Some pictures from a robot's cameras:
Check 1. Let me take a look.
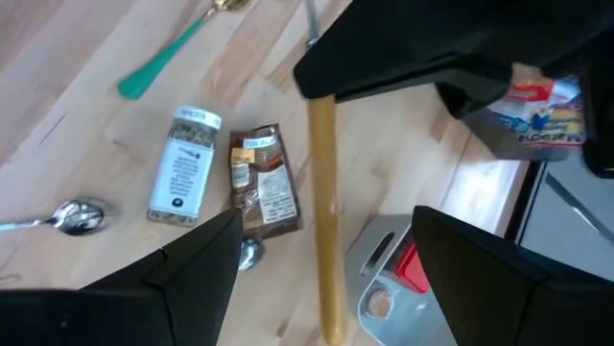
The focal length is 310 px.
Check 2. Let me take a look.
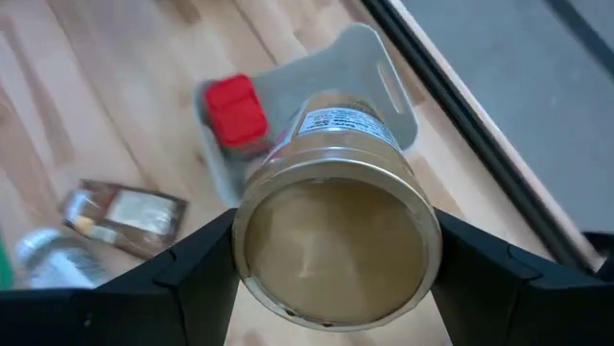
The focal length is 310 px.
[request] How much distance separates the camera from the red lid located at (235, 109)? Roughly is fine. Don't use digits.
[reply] twenty-nine centimetres
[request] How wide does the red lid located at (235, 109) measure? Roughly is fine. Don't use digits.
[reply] five centimetres
